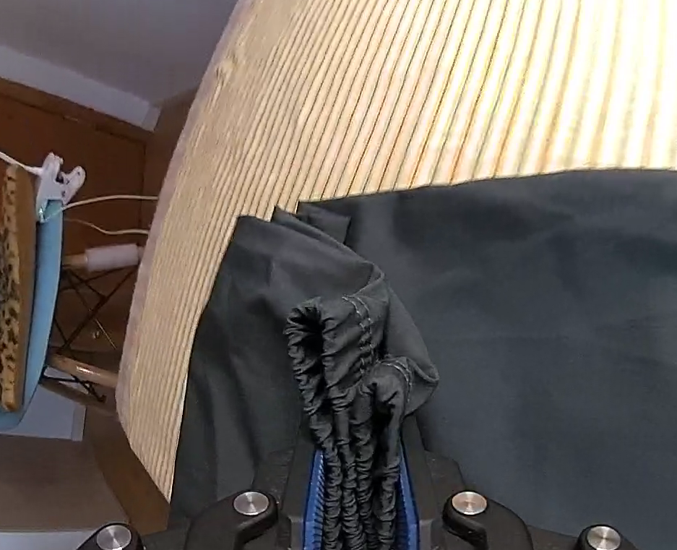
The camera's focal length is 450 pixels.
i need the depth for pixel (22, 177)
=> Pixel (22, 177) sits about 52.3 cm away.
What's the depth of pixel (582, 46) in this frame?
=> Maybe 13.4 cm.
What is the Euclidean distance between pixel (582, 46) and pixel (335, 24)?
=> 16.0 cm
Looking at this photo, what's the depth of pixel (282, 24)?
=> About 29.5 cm from the camera.
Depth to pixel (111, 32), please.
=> That's 87.6 cm.
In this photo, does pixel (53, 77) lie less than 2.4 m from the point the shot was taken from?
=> Yep
